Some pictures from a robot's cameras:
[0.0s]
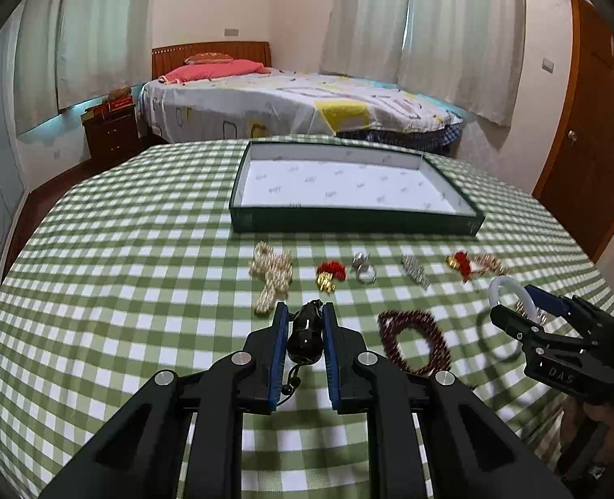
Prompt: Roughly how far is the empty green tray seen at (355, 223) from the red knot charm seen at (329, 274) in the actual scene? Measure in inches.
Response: 2.9 inches

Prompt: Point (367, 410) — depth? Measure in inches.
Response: 2.4 inches

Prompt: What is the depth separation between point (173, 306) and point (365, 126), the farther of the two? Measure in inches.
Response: 19.7 inches

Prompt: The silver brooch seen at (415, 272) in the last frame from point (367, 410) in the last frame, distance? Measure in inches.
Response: 7.9 inches

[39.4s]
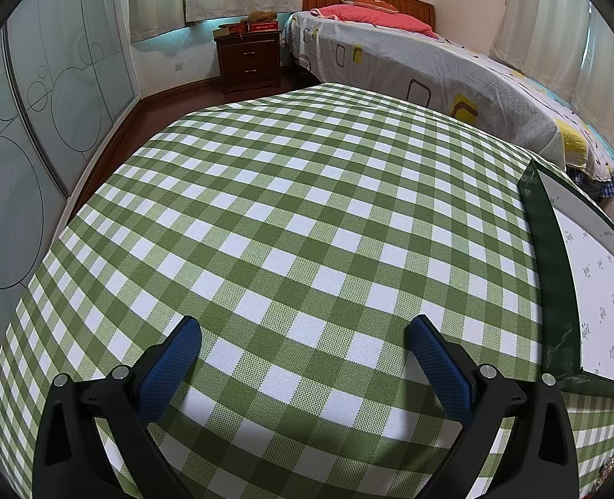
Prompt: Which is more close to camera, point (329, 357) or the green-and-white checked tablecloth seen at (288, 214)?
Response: point (329, 357)

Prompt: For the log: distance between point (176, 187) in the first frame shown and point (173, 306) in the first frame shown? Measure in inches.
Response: 8.5 inches

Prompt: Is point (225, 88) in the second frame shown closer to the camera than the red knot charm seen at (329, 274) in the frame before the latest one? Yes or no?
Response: no

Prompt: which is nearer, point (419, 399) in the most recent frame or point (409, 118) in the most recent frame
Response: point (419, 399) in the most recent frame

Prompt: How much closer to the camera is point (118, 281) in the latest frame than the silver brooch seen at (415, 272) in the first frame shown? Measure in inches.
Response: 4.6 inches

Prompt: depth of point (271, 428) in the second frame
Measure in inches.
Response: 3.4 inches

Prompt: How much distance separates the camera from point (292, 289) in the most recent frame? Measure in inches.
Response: 4.9 inches

